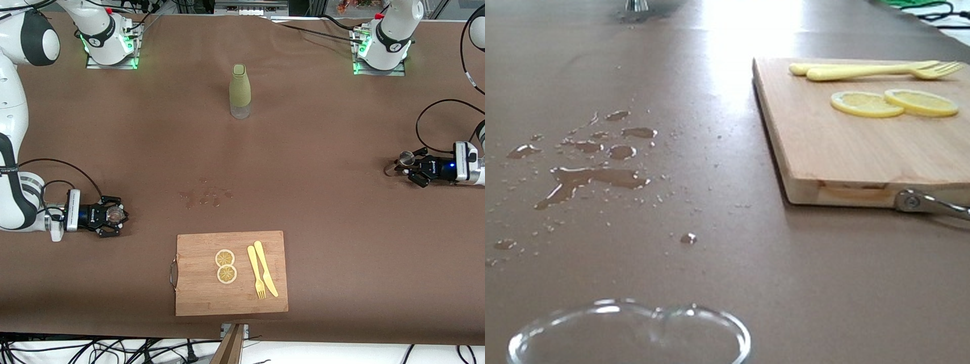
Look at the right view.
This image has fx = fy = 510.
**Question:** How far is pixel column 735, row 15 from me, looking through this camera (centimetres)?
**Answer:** Approximately 101.5 centimetres.

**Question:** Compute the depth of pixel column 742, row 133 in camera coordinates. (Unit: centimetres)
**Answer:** Approximately 41.0 centimetres.

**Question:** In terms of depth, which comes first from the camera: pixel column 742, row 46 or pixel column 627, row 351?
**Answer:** Pixel column 627, row 351.

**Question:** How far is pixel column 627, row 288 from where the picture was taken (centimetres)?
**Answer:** Approximately 22.2 centimetres.

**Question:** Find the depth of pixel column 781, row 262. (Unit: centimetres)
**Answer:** Approximately 24.7 centimetres.

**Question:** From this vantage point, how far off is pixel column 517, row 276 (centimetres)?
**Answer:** Approximately 22.6 centimetres.

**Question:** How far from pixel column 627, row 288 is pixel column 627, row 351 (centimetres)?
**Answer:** Approximately 4.9 centimetres.

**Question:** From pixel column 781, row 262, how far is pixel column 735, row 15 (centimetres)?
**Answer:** Approximately 85.2 centimetres.

